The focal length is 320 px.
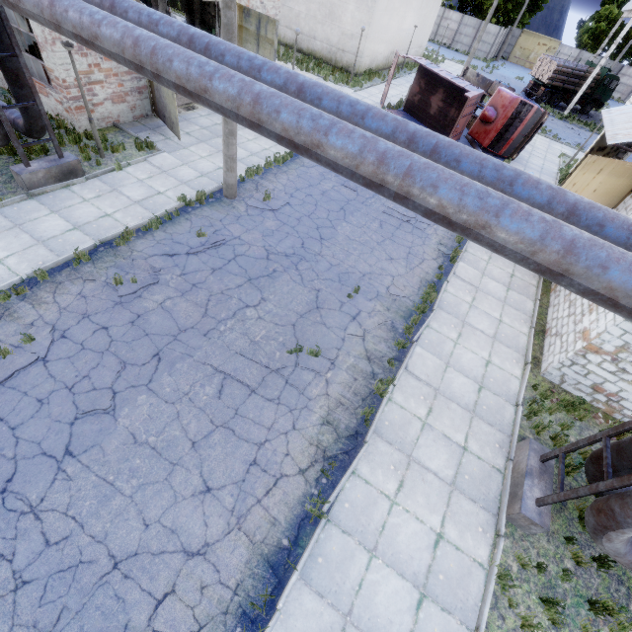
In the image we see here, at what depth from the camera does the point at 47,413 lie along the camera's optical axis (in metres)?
6.09

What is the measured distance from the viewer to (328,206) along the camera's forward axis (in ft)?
41.8

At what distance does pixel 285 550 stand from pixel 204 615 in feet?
4.71

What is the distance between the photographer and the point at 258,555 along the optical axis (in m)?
5.32

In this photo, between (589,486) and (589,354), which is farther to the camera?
(589,354)

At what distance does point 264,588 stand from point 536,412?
7.51 meters

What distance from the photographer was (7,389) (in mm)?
6207

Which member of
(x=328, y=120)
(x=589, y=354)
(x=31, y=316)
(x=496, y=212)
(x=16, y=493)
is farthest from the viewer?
(x=589, y=354)

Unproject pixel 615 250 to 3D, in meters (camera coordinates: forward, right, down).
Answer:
(3.19, 3.03, -0.66)

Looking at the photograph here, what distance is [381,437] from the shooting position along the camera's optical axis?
23.3ft

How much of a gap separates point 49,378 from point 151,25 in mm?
6887

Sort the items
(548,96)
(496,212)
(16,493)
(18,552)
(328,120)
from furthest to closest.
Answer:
(548,96) → (16,493) → (18,552) → (328,120) → (496,212)

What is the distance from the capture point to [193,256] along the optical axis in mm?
9492

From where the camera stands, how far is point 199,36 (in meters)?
5.18

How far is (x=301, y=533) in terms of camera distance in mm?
5688

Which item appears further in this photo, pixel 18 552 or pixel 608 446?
pixel 608 446

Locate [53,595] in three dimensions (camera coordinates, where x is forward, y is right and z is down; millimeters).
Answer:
(4613, -3828, 4087)

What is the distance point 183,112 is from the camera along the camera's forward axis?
15.5 m

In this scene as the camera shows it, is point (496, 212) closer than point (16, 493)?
Yes

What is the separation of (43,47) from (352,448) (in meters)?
16.0

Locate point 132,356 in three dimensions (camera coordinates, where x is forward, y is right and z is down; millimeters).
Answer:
(7137, -4137, 926)

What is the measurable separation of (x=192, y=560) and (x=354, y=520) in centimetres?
286

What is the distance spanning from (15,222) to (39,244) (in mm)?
1216
